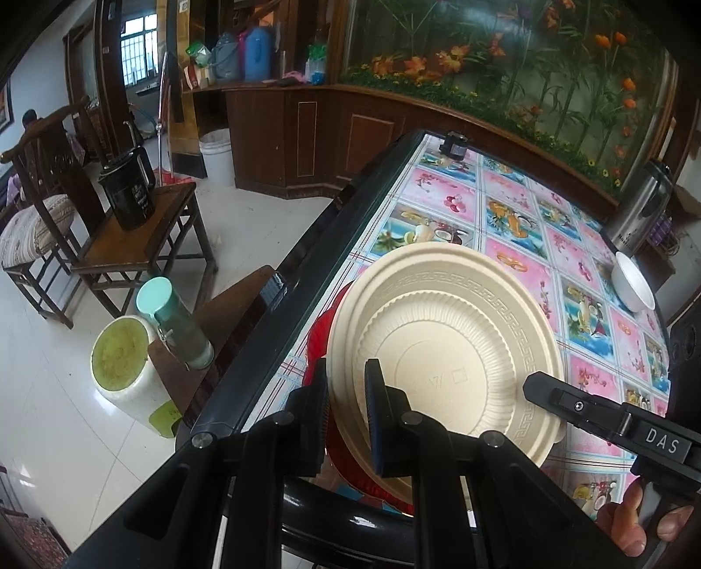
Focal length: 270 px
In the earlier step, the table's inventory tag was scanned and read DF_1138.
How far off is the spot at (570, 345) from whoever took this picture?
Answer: about 25.3 cm
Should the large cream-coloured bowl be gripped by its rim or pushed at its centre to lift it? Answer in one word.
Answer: Rim
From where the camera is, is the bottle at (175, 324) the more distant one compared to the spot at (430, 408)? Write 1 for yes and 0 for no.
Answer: 1
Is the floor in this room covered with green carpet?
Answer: No, the floor is made of pale, shiny tiles.
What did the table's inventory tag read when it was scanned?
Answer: The table's inventory tag read DF_1138.
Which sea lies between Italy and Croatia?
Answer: The Adriatic Sea
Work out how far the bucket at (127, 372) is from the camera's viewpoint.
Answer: about 50.0 cm
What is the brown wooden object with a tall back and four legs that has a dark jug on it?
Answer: It is a wooden chair.
